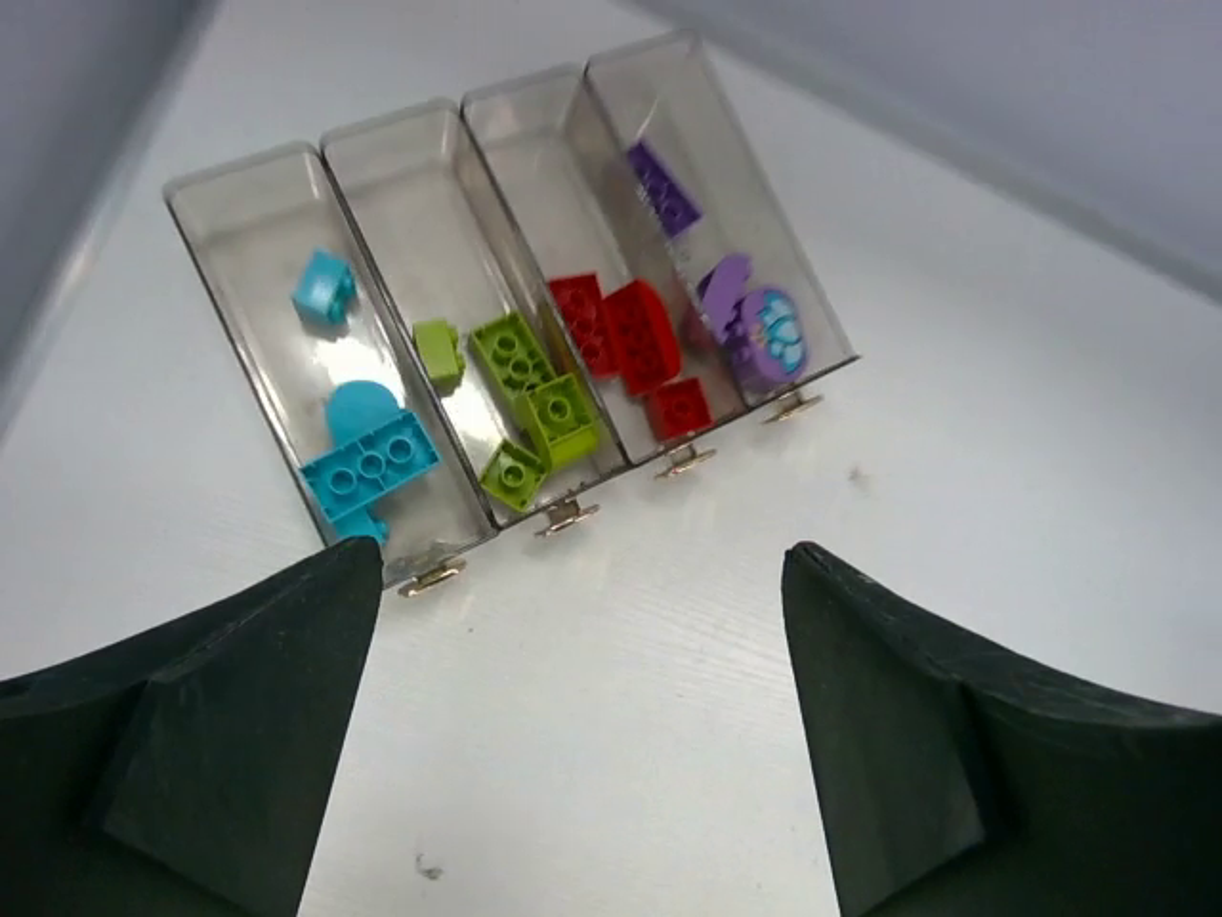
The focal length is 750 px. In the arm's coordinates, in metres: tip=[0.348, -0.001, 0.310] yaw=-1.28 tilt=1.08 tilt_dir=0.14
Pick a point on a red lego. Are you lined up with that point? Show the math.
Red lego: at (638, 323)
Where the gripper would land if it went straight down: (452, 586)
Error right in the image ≈ 0.101 m
Error up in the image ≈ 0.157 m
Image right, in the arm's axes = (cos(yaw), sin(yaw)) = (cos(-1.28), sin(-1.28)) = (0.287, -0.958)
Image up, in the arm's axes = (-sin(yaw), cos(yaw)) = (0.958, 0.287)
Move = error right × image right + error up × image up = 0.101 × (0.287, -0.958) + 0.157 × (0.958, 0.287) = (0.179, -0.052) m
New position = tip + move = (0.348, -0.001) + (0.179, -0.052) = (0.527, -0.053) m
Length of the move = √(0.179² + (-0.052)²) = 0.186 m
Lined up (within 0.02 m)? 0.186 ≥ 0.02, so no
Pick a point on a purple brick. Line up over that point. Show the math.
Purple brick: at (676, 211)
Where the gripper would land if it went straight down: (452, 586)
Error right in the image ≈ 0.126 m
Error up in the image ≈ 0.235 m
Image right, in the arm's axes = (cos(yaw), sin(yaw)) = (cos(-1.28), sin(-1.28)) = (0.287, -0.958)
Image up, in the arm's axes = (-sin(yaw), cos(yaw)) = (0.958, 0.287)
Move = error right × image right + error up × image up = 0.126 × (0.287, -0.958) + 0.235 × (0.958, 0.287) = (0.261, -0.053) m
New position = tip + move = (0.348, -0.001) + (0.261, -0.053) = (0.609, -0.054) m
Length of the move = √(0.261² + (-0.053)²) = 0.266 m
Already lined up (within 0.02 m)? 0.266 ≥ 0.02, so no
